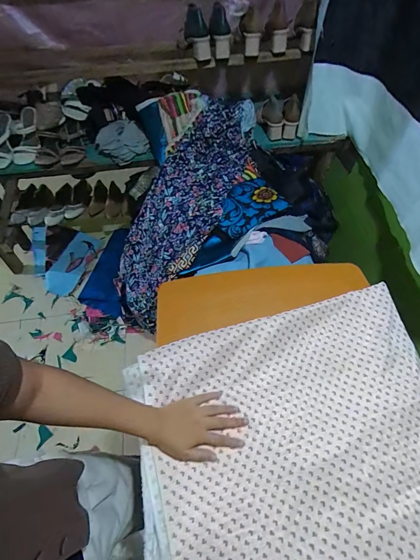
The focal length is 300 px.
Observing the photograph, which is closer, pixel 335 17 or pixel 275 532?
pixel 275 532

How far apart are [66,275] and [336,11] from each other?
1.446 meters

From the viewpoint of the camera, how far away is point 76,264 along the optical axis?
4.996ft

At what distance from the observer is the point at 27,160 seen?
1.097 metres

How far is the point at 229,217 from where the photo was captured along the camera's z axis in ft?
2.994

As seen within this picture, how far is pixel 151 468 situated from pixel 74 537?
164 millimetres

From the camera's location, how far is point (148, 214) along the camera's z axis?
110.2 centimetres

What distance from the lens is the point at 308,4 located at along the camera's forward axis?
36.89 inches

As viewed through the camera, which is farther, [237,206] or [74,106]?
[74,106]

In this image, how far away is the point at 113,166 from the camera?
3.538 feet

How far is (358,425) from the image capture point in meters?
0.497

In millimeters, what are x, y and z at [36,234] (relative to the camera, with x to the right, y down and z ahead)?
(-933, -245, 1612)

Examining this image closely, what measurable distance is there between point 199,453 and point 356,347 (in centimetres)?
34.2

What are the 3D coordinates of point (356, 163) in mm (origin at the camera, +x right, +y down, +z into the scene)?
(546, -437, 1118)

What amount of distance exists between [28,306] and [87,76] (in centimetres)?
101.9

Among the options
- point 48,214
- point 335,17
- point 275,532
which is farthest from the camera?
point 48,214

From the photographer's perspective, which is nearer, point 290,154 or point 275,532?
point 275,532

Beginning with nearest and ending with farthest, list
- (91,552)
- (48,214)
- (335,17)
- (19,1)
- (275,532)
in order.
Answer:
(91,552), (275,532), (335,17), (19,1), (48,214)

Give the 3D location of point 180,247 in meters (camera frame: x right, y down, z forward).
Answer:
(-0.098, -0.108, 0.982)

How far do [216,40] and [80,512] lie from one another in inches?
43.92

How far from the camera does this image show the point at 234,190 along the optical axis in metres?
0.953

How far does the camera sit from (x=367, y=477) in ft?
1.507

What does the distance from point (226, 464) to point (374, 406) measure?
269 mm
